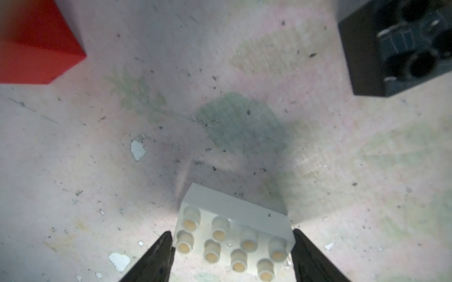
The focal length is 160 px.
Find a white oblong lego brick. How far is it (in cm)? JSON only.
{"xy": [220, 223], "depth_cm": 8.4}
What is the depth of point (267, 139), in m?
0.087
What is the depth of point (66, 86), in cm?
9.2
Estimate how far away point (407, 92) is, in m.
0.074
